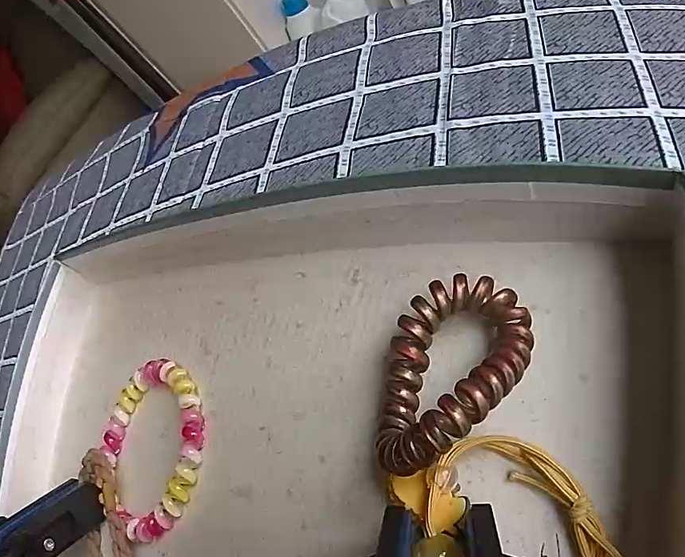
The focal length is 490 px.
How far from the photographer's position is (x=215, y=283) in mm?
207

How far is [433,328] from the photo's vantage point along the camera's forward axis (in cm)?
14.0

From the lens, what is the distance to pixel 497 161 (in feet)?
0.57

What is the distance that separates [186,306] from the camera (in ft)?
0.69

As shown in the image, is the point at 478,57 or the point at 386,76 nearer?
the point at 478,57

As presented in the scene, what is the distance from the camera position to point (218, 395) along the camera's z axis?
17.6 cm

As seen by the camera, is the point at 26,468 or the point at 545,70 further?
the point at 26,468

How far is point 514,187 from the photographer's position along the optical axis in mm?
130

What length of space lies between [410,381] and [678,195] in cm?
8.9

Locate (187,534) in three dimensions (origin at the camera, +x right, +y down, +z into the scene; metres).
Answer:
(-0.060, 0.088, 0.155)

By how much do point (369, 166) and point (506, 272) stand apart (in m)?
0.08

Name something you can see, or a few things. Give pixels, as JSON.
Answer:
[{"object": "brown spiral hair tie", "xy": [454, 373]}, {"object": "yellow cord hair tie", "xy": [574, 517]}, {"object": "bracelet", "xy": [158, 445]}]

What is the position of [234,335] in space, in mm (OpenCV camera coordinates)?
(-42, 20, 187)

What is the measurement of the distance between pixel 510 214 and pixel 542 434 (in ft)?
0.21

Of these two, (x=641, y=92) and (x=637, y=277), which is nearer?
(x=637, y=277)

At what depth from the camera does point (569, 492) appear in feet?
0.34

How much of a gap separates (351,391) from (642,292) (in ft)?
0.30

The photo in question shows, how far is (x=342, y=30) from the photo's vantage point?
26.6 cm
